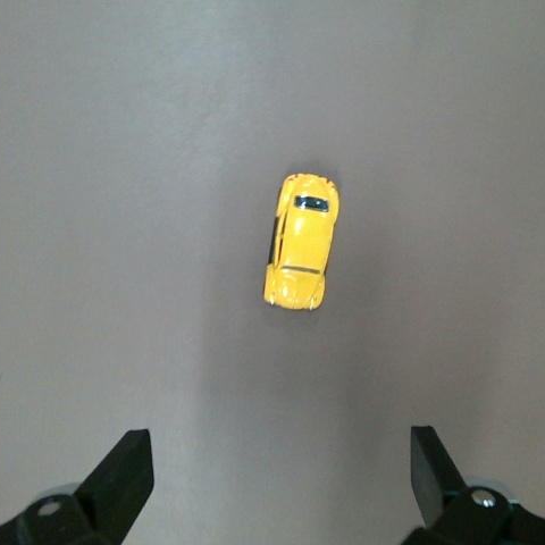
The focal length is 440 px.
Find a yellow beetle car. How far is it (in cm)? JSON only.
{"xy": [308, 203], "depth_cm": 32.7}
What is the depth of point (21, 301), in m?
0.338
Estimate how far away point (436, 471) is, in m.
0.119
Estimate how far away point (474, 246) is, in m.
0.379
